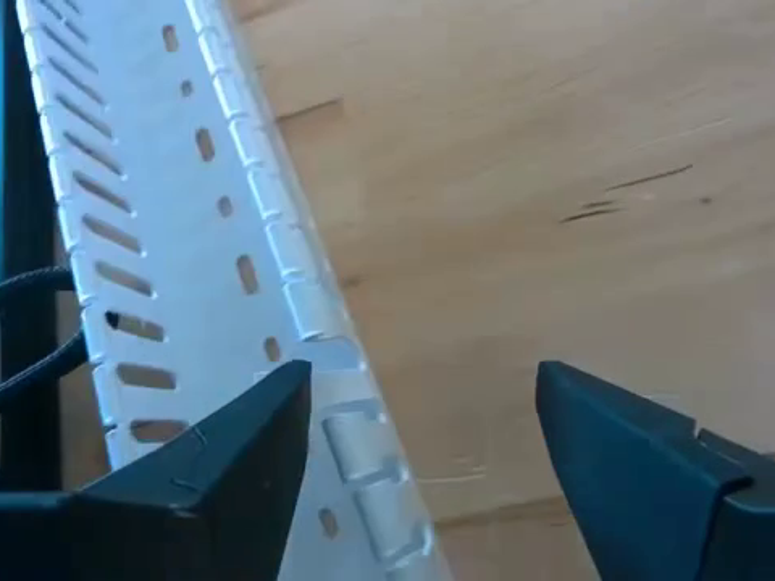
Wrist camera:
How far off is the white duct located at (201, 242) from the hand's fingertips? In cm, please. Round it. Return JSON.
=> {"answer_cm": 9}
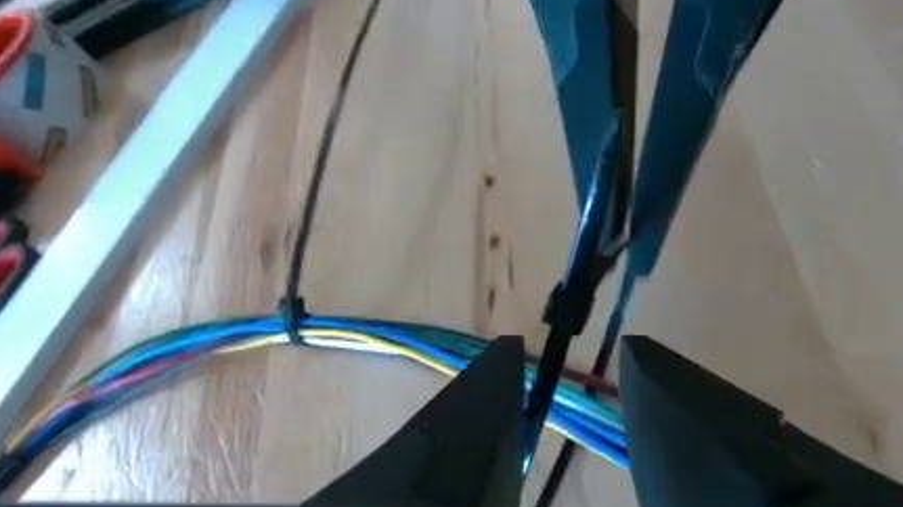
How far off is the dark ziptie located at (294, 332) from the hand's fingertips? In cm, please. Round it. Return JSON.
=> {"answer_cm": 16}
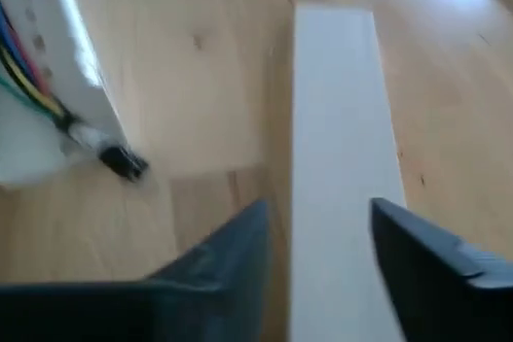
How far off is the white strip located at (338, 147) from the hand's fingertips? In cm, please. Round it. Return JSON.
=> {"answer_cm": 6}
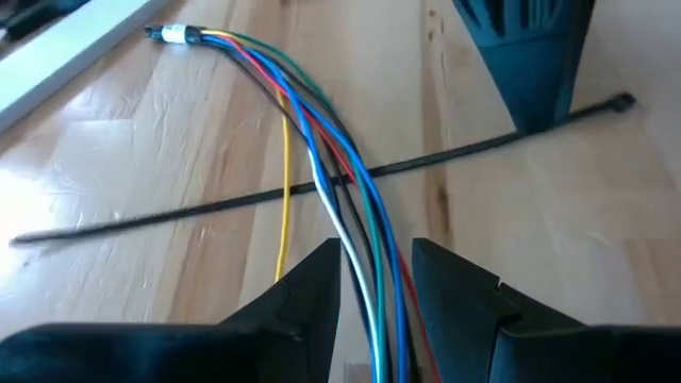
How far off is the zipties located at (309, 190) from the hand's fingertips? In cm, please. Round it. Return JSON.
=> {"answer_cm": 6}
